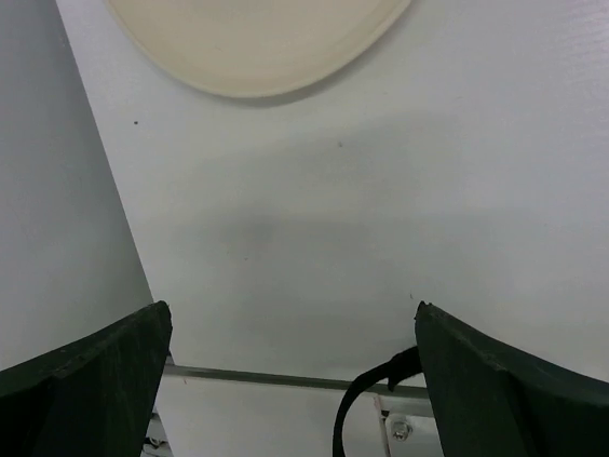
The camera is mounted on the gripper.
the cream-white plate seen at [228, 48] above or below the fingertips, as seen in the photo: above
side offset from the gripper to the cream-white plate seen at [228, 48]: left by 3 cm
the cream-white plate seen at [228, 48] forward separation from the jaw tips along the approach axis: 14 cm
